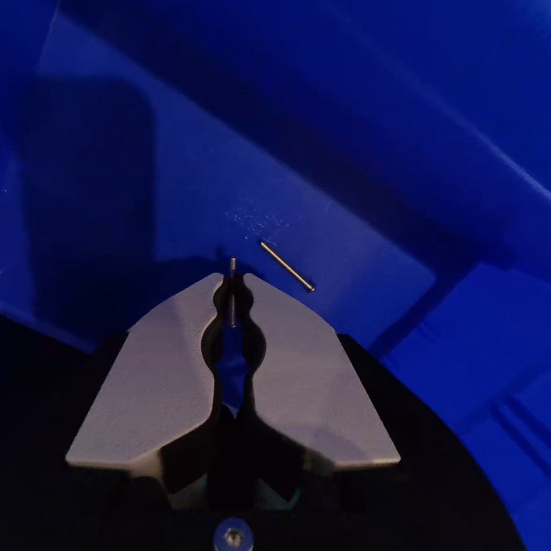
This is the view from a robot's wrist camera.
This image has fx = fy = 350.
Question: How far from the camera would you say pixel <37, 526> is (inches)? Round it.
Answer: 2 in.

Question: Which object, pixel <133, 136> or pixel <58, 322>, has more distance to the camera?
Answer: Pixel <58, 322>.

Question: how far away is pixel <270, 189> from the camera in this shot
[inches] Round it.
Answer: 5 in.

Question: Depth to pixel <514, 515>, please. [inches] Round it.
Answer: 4 in.

